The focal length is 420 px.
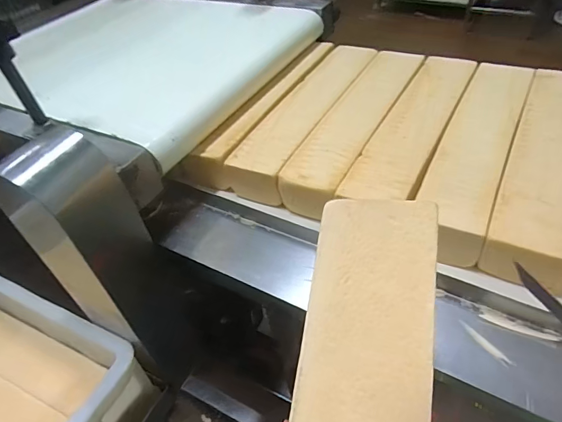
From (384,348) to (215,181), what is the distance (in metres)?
0.370

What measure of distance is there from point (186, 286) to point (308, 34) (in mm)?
468

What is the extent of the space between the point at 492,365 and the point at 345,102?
1.269ft

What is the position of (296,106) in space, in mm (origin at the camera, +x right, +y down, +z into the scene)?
(23, -151, 598)

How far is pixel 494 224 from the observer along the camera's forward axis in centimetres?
39.5

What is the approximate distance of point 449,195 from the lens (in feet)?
1.412

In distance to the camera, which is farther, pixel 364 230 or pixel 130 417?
pixel 130 417

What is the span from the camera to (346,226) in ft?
0.923

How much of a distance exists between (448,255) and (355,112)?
0.248 meters

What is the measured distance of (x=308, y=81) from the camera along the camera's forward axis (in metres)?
0.646

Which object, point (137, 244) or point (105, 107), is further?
point (105, 107)

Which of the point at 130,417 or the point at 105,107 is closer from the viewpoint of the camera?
the point at 130,417

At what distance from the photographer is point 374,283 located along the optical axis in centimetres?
26.1

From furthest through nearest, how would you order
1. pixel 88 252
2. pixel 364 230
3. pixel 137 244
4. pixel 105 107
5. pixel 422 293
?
pixel 105 107
pixel 137 244
pixel 88 252
pixel 364 230
pixel 422 293

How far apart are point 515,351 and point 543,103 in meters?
0.339

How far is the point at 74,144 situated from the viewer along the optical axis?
0.417 metres

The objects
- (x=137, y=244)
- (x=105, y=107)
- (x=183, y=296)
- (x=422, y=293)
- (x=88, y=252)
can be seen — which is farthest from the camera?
(x=105, y=107)

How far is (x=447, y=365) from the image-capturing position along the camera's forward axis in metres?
0.353

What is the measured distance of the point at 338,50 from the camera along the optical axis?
70.6cm

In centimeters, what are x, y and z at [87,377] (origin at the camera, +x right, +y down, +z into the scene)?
(-29.2, 25.2, 64.2)

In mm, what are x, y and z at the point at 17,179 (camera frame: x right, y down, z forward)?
(-236, -28, 383)

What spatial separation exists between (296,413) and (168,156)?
353 mm

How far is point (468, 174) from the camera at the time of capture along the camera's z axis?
0.449 metres
